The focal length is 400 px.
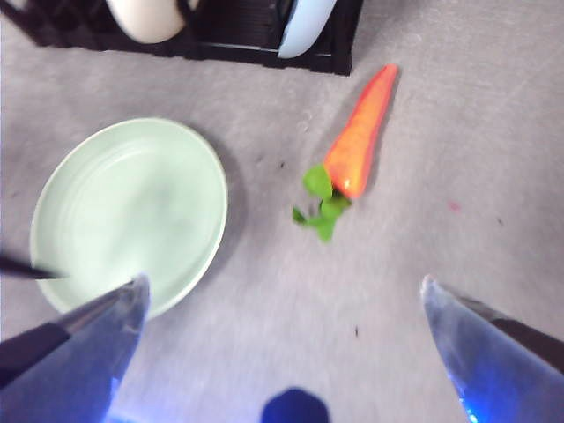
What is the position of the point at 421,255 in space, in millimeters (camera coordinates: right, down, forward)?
(112, 38, 337)

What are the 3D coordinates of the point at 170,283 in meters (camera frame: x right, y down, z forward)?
(-0.110, 0.068, 0.370)

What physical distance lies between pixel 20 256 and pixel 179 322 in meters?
0.195

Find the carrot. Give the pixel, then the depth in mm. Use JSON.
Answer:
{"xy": [360, 136], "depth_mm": 347}

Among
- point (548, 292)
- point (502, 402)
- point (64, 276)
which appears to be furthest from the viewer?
point (64, 276)

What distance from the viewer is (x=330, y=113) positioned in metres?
0.394

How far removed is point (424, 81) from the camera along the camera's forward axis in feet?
1.258

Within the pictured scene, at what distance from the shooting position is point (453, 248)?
0.334 meters

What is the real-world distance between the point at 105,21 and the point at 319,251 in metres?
0.363

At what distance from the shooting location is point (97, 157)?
1.353 feet

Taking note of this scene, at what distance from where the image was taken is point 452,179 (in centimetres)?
35.0

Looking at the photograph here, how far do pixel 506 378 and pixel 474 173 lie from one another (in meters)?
0.288

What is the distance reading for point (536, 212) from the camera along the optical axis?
328 mm

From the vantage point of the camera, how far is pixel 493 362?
0.317 ft

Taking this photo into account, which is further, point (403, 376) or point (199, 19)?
point (199, 19)

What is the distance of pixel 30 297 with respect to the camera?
398 mm

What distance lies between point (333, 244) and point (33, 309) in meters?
0.302

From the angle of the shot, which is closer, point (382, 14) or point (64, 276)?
point (64, 276)
